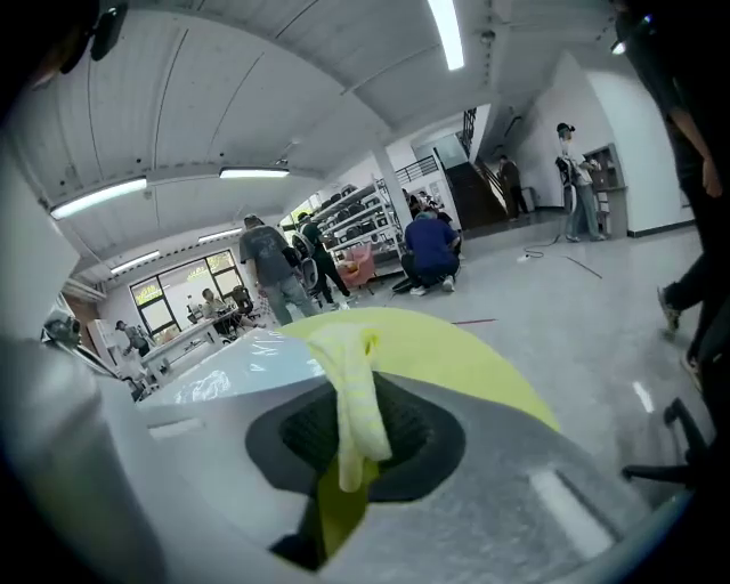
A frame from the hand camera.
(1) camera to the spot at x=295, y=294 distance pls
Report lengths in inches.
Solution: 75.1 inches
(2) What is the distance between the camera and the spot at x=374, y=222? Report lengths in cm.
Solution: 319.5 centimetres
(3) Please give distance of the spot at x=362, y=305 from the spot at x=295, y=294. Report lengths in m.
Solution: 1.039 metres
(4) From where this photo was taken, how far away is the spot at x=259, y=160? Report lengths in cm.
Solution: 223.2 centimetres
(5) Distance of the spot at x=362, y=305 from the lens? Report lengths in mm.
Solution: 2588 millimetres
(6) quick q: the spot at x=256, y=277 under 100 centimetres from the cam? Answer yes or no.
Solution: No
